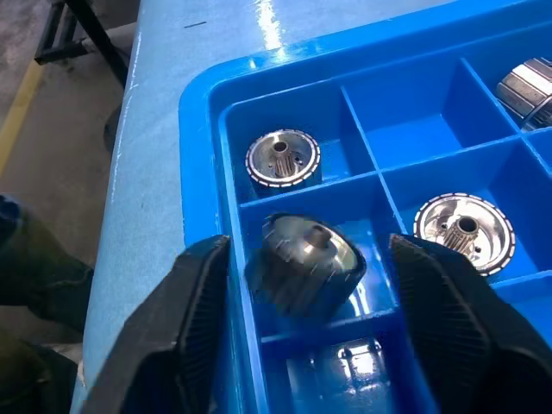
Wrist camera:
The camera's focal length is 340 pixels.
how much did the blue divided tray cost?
Can't tell the tray's price from a photo.

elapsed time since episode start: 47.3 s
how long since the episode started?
47.3 s

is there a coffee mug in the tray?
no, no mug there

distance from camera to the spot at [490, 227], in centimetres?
12.5 centimeters

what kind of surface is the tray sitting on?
a light blue tabletop

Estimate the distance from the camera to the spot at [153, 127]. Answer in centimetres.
21.9 centimeters

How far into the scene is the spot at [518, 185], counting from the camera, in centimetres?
13.4 centimeters

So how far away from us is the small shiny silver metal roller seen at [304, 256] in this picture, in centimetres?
9.0 centimeters

